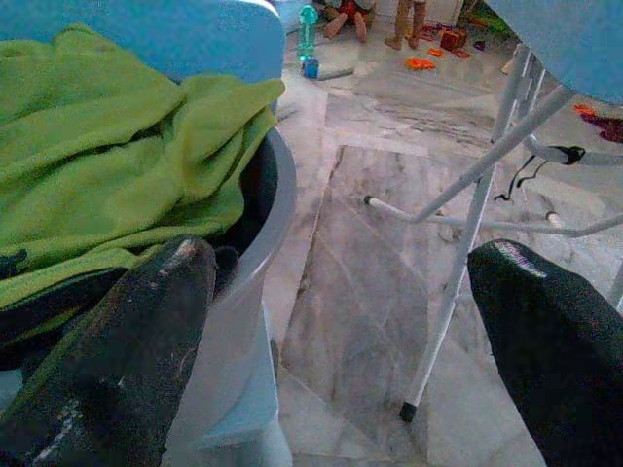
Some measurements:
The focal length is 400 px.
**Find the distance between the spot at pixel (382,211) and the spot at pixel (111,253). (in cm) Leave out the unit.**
95.0

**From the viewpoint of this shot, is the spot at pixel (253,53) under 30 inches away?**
Yes

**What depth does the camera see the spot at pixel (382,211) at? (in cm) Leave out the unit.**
110.3

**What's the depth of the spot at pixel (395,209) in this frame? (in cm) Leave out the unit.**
102.8

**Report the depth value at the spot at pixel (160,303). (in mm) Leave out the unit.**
70

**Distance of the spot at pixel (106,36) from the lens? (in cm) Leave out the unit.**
38.8

